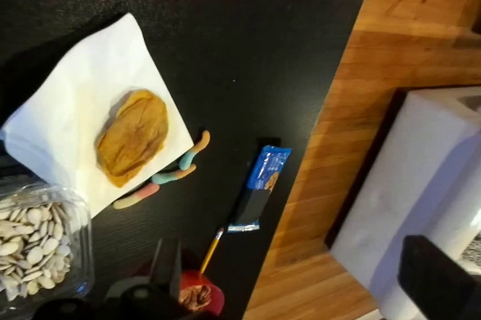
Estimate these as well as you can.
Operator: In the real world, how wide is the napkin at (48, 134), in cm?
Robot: The napkin at (48, 134): about 14.6 cm.
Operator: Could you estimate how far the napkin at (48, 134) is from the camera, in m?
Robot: 0.357 m.
